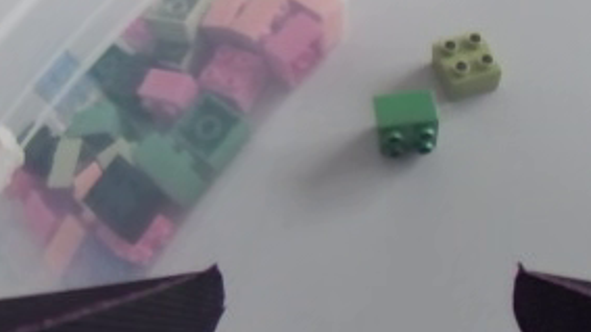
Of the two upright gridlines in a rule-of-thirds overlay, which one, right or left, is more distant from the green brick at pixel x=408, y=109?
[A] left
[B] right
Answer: [A]
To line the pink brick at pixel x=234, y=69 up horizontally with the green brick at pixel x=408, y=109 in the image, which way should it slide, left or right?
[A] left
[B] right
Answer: [B]
